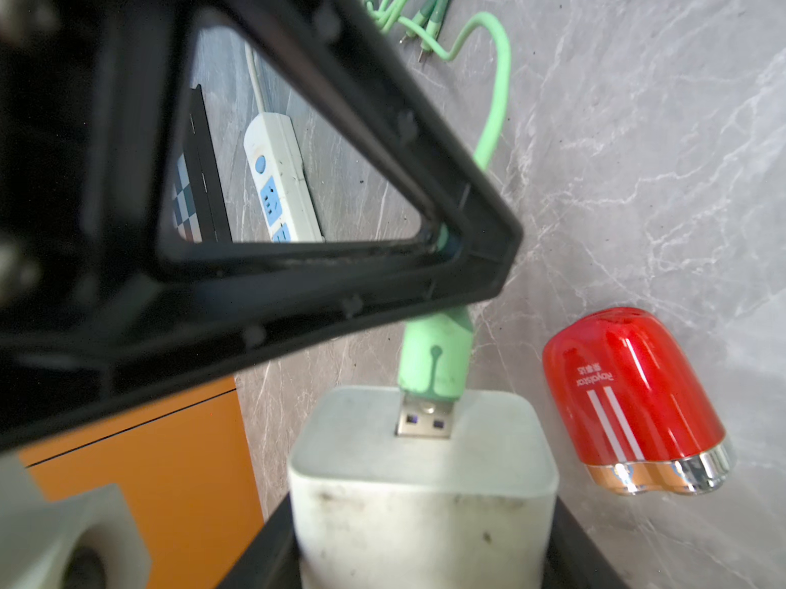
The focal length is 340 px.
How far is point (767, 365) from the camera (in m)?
0.13
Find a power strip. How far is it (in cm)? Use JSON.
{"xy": [275, 161], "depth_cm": 29.6}
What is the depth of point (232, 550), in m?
0.06
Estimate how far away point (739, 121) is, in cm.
12.1
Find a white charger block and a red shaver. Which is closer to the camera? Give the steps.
White charger block: at (423, 519), depth ≈ 6.4 cm
Red shaver: at (646, 428), depth ≈ 12.8 cm
Compare the depths: 6.4 < 12.8
Answer: white charger block
